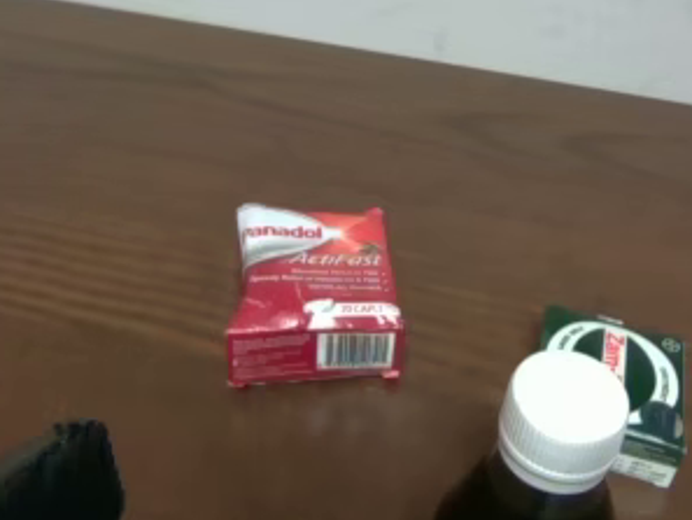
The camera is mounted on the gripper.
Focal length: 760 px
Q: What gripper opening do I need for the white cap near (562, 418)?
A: Something like 2.8 centimetres.
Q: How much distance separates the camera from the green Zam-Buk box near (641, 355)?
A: Approximately 31.8 centimetres.
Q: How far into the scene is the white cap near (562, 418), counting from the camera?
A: It's roughly 17.5 centimetres from the lens.
